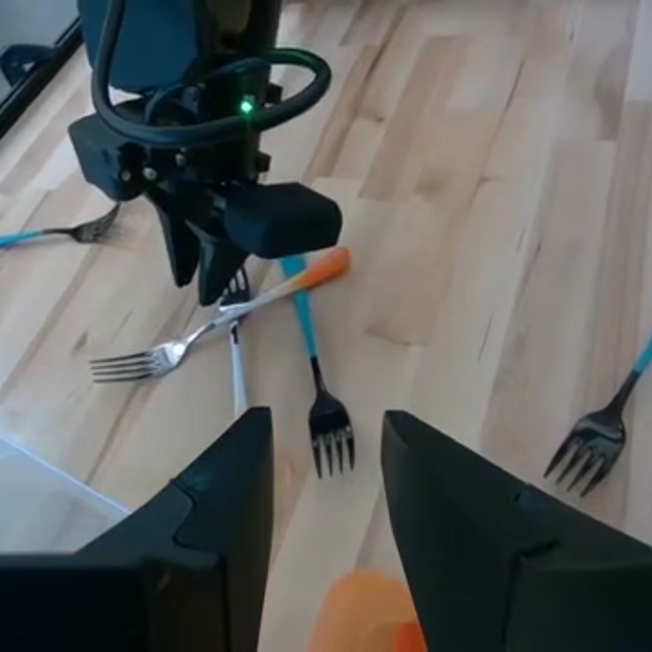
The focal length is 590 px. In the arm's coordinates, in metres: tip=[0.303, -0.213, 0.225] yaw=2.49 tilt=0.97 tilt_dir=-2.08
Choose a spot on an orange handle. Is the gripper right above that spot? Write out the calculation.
Orange handle: pixel (328, 268)
Spot straight below the gripper: (391, 624)
Gap right in the image ≈ -0.019 m
Gap up in the image ≈ 0.237 m
Image right, in the arm's axes = (cos(yaw), sin(yaw)) = (cos(2.49), sin(2.49)) = (-0.795, 0.606)
Image up, in the arm's axes = (-sin(yaw), cos(yaw)) = (-0.606, -0.795)
Move = gap right × image right + gap up × image up = -0.019 × (-0.795, 0.606) + 0.237 × (-0.606, -0.795) = (-0.129, -0.200) m
Target = tip + move = (0.303, -0.213) + (-0.129, -0.200) = (0.174, -0.413) m
Distance to move = √((-0.129)² + (-0.200)²) = 0.238 m
Lined up (within 0.02 m)? 0.238 ≥ 0.02, so no
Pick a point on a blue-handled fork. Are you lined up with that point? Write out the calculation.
Blue-handled fork: pixel (593, 444)
Spot straight below the gripper: (391, 624)
Gap right in the image ≈ 0.119 m
Gap up in the image ≈ 0.083 m
Image right, in the arm's axes = (cos(yaw), sin(yaw)) = (cos(2.49), sin(2.49)) = (-0.795, 0.606)
Image up, in the arm's axes = (-sin(yaw), cos(yaw)) = (-0.606, -0.795)
Move = gap right × image right + gap up × image up = 0.119 × (-0.795, 0.606) + 0.083 × (-0.606, -0.795) = (-0.145, 0.006) m
Target = tip + move = (0.303, -0.213) + (-0.145, 0.006) = (0.158, -0.207) m
Distance to move = √((-0.145)² + 0.006²) = 0.145 m
Lined up (within 0.02 m)? 0.145 ≥ 0.02, so no
